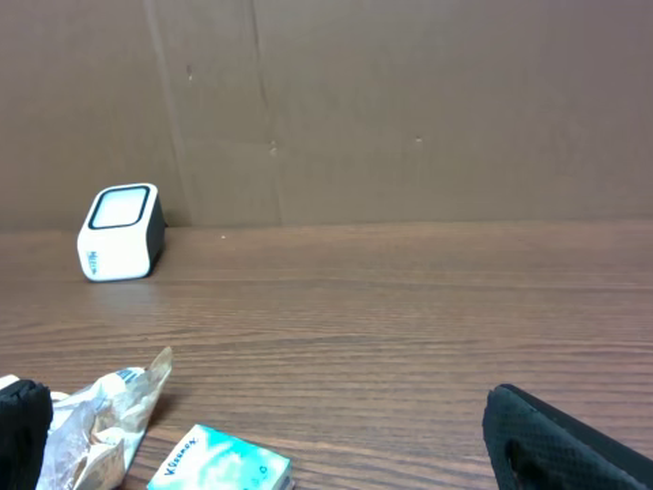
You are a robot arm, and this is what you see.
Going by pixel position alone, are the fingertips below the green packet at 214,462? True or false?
False.

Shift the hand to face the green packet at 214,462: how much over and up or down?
37 mm to the left and 159 mm down.

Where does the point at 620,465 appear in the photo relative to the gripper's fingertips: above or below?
Below.

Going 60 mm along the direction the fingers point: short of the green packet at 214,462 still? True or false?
True.

